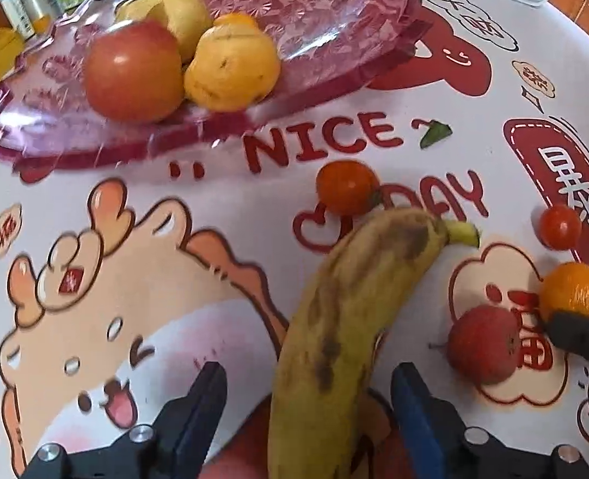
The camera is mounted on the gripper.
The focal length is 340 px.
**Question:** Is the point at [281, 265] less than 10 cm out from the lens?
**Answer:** No.

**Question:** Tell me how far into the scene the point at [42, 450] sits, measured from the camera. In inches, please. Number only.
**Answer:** 2.1

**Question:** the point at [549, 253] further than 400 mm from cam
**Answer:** No.

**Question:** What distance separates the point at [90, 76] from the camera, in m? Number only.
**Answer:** 0.143

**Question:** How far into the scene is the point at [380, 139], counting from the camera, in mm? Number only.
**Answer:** 190

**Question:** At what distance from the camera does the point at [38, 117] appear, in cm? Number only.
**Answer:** 15.3

